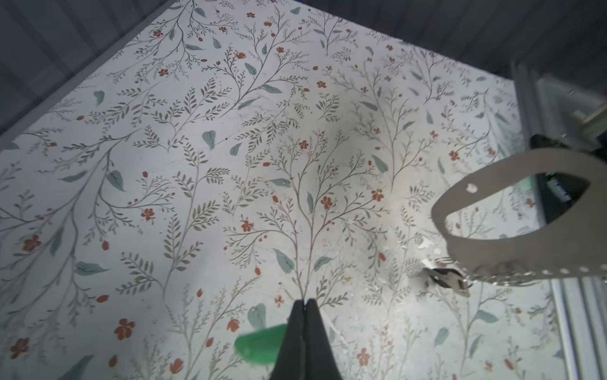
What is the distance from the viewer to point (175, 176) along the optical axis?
0.271 meters

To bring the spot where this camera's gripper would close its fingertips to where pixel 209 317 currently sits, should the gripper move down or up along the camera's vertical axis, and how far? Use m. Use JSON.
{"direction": "down", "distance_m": 0.070}

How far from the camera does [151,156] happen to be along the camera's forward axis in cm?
27.7

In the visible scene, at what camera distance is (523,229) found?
31.2cm

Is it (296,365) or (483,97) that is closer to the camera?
(296,365)

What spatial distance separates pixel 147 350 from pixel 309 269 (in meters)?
0.169

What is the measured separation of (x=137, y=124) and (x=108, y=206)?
0.113 meters

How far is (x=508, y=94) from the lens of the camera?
44.1 centimetres

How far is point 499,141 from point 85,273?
618 millimetres

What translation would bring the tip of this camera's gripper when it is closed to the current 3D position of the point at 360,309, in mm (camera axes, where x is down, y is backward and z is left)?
(74, -145, -65)

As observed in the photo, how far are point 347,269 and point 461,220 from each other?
0.187 m

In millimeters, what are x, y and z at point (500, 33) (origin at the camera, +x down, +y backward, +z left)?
(-317, -459, -426)

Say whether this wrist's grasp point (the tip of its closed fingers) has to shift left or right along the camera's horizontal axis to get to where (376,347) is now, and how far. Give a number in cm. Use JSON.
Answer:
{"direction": "right", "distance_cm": 7.8}

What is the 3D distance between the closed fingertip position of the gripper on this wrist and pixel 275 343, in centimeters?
5.1

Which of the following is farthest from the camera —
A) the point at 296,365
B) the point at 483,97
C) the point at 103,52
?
the point at 483,97

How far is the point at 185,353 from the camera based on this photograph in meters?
0.202

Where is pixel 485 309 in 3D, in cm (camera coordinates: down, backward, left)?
(13.5, -25.8, -22.1)

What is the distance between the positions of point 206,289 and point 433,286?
10.46 inches

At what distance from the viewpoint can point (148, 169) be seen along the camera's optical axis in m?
0.270

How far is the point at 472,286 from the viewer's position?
0.876 feet

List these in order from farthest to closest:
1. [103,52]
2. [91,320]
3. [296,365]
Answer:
[103,52]
[91,320]
[296,365]

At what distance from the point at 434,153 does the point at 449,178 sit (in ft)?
0.142

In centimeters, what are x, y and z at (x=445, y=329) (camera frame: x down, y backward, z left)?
(14.8, -24.3, -16.2)

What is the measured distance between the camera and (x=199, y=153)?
0.948 ft

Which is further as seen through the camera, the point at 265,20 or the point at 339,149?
the point at 265,20

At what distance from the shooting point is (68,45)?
1.032 ft
